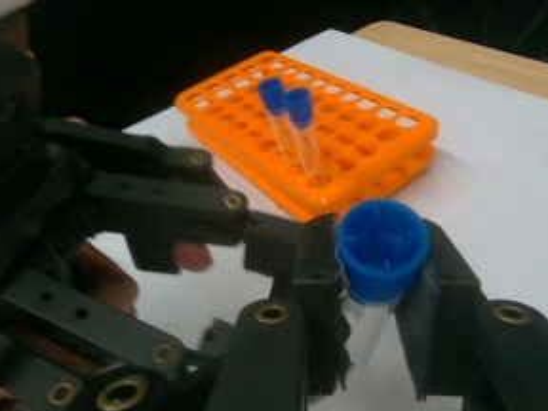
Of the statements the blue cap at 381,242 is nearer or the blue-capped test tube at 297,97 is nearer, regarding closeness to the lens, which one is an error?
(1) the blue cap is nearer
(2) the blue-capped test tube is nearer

(2)

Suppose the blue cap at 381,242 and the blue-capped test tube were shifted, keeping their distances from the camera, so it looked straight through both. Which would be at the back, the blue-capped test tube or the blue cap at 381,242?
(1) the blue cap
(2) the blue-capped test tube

(2)

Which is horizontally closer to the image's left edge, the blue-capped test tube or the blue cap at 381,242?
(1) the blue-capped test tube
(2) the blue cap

(1)

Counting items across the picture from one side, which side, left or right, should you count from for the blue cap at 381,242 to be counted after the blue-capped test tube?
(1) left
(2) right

(1)

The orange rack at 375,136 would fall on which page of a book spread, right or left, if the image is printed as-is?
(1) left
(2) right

(2)

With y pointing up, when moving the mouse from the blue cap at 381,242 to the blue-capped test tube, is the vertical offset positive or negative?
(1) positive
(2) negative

(1)

